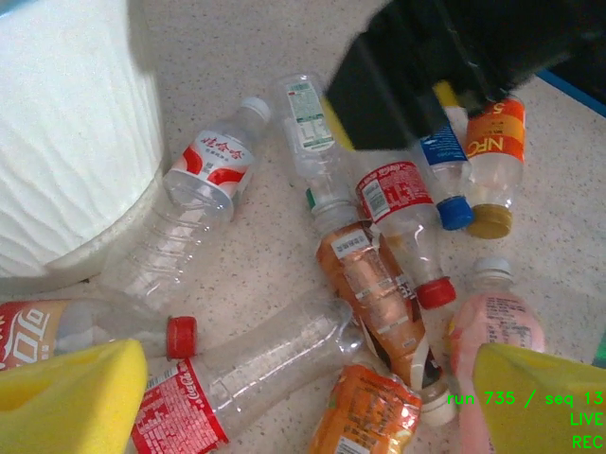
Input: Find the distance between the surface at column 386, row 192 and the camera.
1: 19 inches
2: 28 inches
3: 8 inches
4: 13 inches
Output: 4: 13 inches
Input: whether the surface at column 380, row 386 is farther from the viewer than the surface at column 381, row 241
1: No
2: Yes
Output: 1: No
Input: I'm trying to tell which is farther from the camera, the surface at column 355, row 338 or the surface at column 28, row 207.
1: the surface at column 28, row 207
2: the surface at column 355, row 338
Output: 2: the surface at column 355, row 338
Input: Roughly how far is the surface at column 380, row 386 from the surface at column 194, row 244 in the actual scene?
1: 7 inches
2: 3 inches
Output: 1: 7 inches
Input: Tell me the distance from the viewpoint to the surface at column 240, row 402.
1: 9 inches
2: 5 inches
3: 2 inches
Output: 1: 9 inches
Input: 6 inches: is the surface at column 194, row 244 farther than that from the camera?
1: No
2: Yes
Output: 2: Yes
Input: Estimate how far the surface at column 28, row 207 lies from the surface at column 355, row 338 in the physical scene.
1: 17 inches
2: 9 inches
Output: 2: 9 inches
